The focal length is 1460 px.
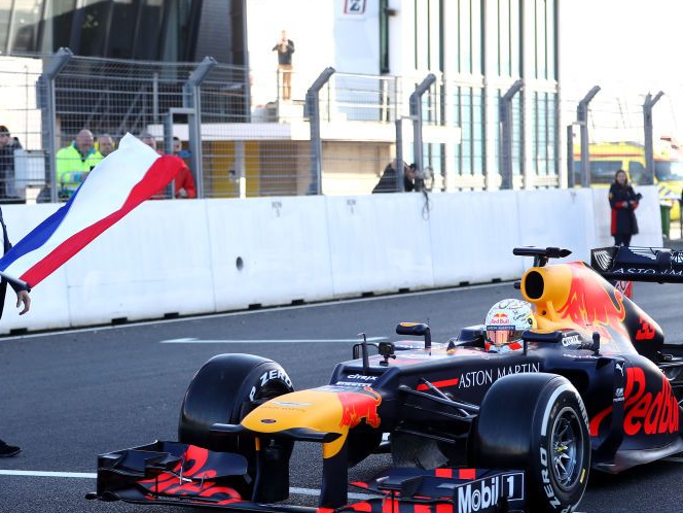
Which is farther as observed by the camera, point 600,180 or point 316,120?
point 600,180

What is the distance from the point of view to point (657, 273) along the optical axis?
28.6ft

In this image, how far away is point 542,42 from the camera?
166ft

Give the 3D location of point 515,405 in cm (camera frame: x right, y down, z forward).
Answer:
(72, 61, 604)

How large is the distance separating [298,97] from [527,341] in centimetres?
1105

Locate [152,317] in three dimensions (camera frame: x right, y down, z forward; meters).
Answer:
(-1.98, 0.64, 15.35)

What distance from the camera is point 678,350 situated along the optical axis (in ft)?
28.7

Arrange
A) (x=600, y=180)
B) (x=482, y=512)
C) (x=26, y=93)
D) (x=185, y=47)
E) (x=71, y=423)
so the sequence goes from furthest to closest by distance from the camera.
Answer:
(x=185, y=47) > (x=600, y=180) > (x=26, y=93) > (x=71, y=423) > (x=482, y=512)

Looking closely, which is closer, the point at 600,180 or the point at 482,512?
the point at 482,512

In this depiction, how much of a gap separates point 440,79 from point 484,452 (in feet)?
135

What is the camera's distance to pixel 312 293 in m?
17.1

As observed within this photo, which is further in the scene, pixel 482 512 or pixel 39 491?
pixel 39 491

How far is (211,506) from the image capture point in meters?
5.90

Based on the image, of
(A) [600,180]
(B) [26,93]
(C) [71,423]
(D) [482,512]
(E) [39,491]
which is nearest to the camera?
(D) [482,512]

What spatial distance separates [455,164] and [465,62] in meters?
18.8

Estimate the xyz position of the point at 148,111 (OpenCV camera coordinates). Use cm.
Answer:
(-217, -163, 1644)

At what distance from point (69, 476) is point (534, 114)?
49.5 ft

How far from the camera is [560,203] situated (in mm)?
21623

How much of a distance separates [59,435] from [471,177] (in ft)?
41.0

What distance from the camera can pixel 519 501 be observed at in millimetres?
5855

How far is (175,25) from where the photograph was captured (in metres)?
38.6

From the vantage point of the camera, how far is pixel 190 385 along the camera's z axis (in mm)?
6733

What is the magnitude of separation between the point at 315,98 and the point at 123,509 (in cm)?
1149
